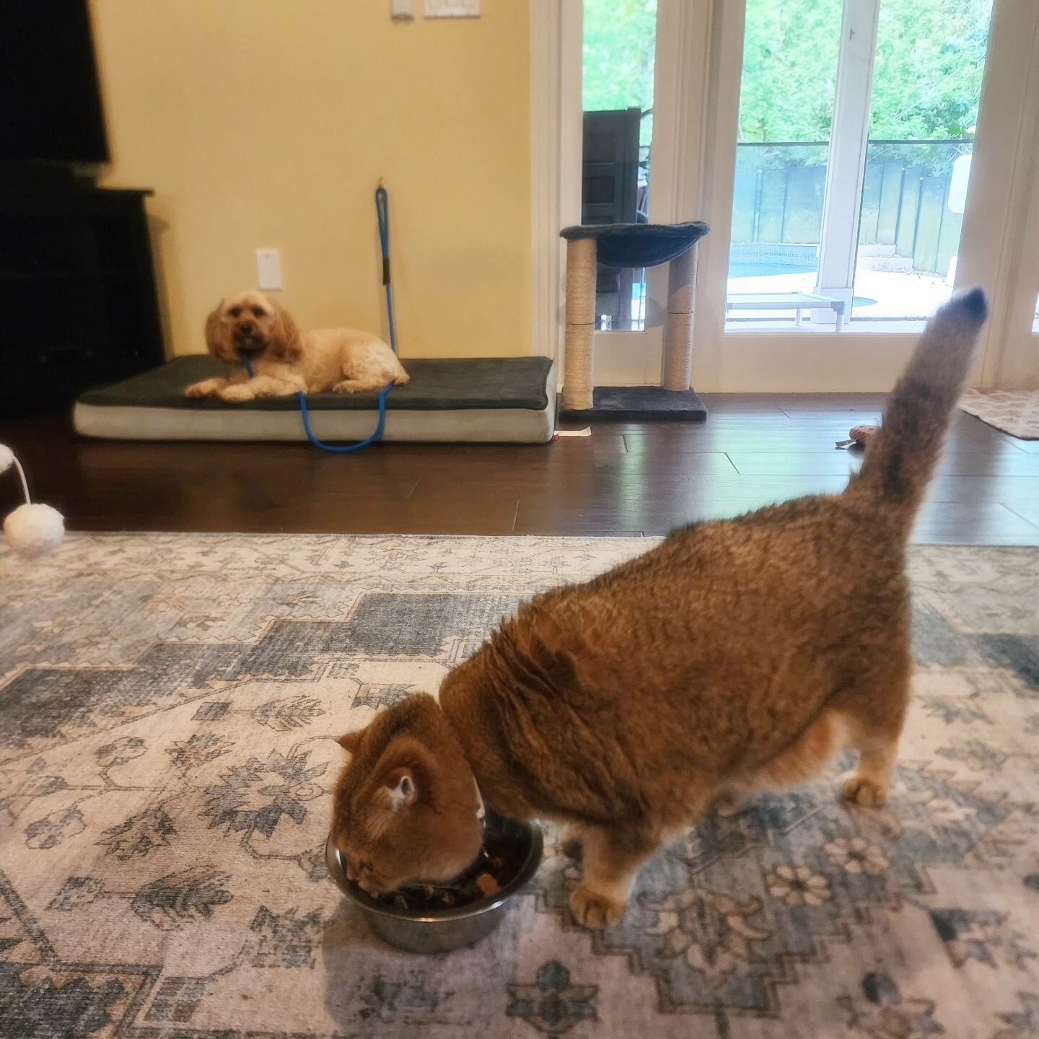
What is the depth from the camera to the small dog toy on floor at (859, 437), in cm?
283.4
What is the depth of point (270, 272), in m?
3.691
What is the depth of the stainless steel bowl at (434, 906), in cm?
89.1
